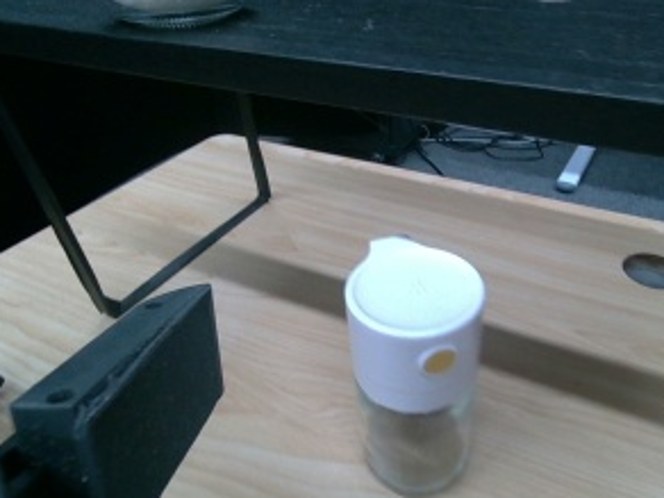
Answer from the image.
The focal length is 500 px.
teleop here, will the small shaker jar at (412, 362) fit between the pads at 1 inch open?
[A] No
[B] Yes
[A] No
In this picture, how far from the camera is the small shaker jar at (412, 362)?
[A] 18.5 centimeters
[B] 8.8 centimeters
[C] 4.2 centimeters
[A] 18.5 centimeters
